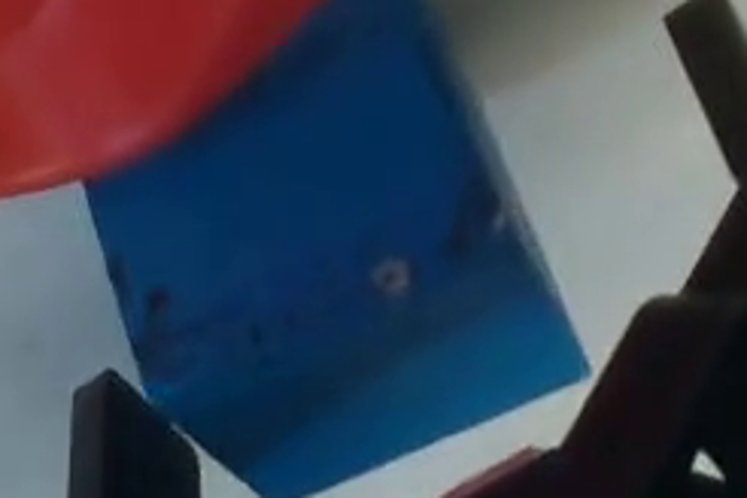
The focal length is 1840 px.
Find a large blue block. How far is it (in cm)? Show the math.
Position in the image: (335, 289)
Edge pixels: (125, 318), (495, 156)
Size in pixels = √((495 - 125)² + (318 - 156)²) = 404 px
Physical size ≈ 5.0 cm
Depth = focal length · physical size / size in pixels = 1840 · 5.0 / 404 = 22.8 cm
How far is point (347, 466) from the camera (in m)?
0.258
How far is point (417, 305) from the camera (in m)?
0.222
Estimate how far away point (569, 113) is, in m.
0.286
